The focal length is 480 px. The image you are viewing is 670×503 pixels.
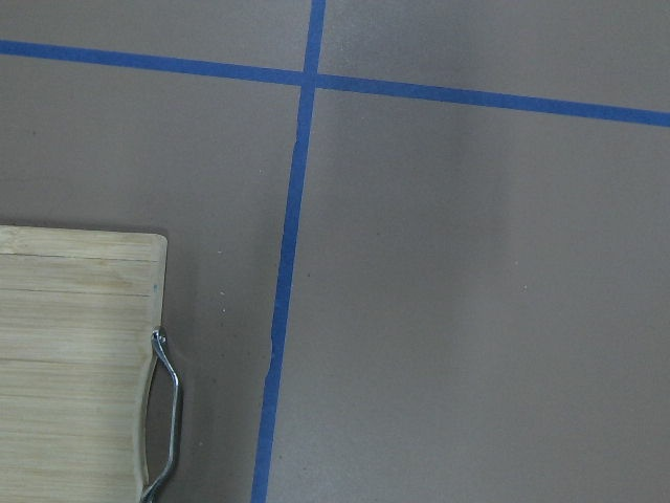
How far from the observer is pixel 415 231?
343 millimetres

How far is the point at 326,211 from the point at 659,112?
256 millimetres

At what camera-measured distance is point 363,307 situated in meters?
0.338

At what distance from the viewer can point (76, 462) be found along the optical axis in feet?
1.021

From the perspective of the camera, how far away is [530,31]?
0.357 m

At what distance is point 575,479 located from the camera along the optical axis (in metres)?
0.333

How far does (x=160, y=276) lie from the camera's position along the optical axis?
0.325 m

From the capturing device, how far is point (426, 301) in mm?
340

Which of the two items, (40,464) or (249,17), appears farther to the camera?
(249,17)

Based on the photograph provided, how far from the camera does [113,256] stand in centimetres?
32.2

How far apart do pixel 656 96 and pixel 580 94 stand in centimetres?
5.8

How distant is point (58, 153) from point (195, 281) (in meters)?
0.134

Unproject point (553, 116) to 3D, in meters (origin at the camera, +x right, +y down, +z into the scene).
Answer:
(0.159, -0.097, 0.352)

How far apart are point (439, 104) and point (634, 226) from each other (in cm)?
16.6

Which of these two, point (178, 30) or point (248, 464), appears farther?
point (178, 30)

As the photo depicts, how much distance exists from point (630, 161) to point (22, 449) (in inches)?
18.17

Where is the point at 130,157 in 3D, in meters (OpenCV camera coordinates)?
(-0.145, -0.065, 0.342)

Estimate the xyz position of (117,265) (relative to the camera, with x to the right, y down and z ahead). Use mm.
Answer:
(-145, 11, 321)

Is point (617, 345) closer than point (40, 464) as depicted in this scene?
No

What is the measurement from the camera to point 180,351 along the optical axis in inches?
13.07

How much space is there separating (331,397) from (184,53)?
0.874 ft
